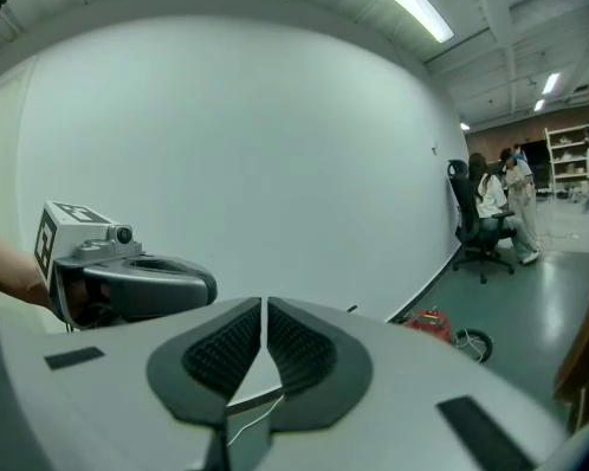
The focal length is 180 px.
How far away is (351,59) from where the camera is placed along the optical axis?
93.8 cm

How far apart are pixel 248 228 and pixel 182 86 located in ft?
2.28

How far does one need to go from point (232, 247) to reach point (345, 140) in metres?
0.84

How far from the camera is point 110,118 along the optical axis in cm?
37.7

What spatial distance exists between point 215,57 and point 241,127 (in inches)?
16.23

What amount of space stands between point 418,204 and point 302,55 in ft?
4.47

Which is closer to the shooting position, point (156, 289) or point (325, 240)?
point (156, 289)

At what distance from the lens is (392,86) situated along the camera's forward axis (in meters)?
1.17

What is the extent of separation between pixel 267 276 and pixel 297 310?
2.323 ft

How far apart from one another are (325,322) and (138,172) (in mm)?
765

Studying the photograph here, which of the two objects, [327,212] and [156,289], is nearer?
[156,289]

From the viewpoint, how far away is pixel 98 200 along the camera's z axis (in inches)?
16.38

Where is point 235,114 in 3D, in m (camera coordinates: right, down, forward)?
(-0.240, -0.523, 0.628)

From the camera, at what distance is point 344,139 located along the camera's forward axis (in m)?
0.92

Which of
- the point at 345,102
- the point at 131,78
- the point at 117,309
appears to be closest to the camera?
the point at 117,309

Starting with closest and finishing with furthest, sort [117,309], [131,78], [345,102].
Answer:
[117,309]
[131,78]
[345,102]

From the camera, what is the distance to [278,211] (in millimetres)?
767

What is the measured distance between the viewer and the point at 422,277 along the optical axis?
1463 mm

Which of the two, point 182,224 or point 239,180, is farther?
point 239,180

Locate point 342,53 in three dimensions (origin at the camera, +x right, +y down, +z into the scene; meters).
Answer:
(0.413, -1.269, 0.894)

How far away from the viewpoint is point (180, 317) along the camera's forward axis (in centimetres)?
7.0

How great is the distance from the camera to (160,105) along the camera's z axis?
0.47 meters

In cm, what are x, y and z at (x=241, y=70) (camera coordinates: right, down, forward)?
(-22.2, -78.5, 60.5)
